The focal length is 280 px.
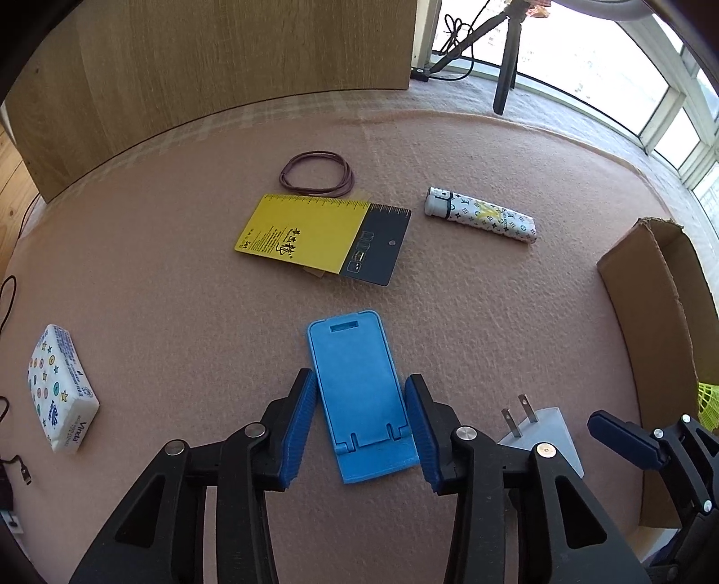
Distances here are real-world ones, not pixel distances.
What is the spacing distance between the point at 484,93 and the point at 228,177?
0.366 m

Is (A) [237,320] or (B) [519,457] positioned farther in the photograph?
(A) [237,320]

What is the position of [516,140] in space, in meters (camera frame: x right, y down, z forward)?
(0.170, -0.181, 0.227)

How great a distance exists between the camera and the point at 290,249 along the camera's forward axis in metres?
0.140

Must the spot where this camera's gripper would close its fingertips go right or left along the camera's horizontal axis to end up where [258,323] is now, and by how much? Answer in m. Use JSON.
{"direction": "left", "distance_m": 0.052}

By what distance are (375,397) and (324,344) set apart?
34mm

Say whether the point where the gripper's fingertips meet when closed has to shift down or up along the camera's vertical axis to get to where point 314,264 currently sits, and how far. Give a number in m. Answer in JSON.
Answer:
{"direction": "up", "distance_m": 0.055}

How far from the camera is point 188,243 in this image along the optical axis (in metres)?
0.151

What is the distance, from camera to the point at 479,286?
15.0 cm

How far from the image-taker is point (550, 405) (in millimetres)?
123

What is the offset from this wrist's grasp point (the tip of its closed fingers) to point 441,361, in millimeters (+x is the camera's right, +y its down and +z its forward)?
(40, -7, 1)

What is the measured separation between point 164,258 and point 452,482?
19.3cm

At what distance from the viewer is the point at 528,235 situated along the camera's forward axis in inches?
6.25

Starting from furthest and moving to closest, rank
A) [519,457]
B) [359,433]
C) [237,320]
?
[237,320]
[359,433]
[519,457]

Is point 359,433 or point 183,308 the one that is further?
point 183,308

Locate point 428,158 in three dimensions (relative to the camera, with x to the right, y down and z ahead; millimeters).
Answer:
(54, -118, 194)

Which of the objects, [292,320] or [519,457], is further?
[292,320]

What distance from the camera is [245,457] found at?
0.207 feet

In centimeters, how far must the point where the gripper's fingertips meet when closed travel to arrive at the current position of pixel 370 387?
1.1

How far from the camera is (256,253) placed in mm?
142

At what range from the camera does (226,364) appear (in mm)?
124

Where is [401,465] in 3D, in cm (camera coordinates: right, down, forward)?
(1.7, 7.0, 10.6)

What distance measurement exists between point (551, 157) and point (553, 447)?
12.20 inches

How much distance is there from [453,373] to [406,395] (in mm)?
29

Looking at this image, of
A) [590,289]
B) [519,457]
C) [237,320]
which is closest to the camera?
[519,457]

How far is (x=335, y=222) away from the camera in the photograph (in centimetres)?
14.5
